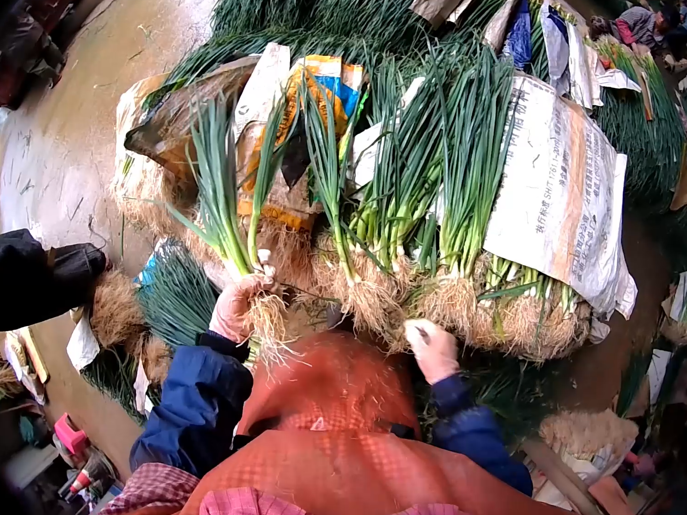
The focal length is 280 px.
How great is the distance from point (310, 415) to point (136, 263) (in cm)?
132.7

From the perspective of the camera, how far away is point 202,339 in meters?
0.332

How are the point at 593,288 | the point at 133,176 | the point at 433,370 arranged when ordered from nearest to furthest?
the point at 433,370, the point at 593,288, the point at 133,176

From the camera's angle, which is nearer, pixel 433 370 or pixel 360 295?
pixel 433 370

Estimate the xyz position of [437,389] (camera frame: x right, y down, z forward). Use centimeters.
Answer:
(13.9, 20.3, 37.5)

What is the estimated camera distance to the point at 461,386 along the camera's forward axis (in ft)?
1.181

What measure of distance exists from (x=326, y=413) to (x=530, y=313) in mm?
406

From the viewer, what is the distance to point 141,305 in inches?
42.60

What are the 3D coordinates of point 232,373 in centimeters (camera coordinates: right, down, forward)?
(-13.8, 14.2, 30.5)

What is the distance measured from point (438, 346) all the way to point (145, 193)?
87.8 cm

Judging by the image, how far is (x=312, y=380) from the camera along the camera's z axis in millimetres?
481

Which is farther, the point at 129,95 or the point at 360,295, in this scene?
the point at 129,95

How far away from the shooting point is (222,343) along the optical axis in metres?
0.329

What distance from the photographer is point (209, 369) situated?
0.290 meters

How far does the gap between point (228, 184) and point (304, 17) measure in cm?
116.9

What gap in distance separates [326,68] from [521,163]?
21.99 inches

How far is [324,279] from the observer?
0.695 m

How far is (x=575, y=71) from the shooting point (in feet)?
2.563

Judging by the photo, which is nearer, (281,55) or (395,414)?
(395,414)

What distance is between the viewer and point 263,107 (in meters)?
0.629

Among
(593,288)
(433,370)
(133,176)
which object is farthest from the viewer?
(133,176)

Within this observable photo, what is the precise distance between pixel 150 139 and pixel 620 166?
1.348m

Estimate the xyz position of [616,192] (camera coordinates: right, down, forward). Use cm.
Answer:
(74.0, -17.3, 47.6)
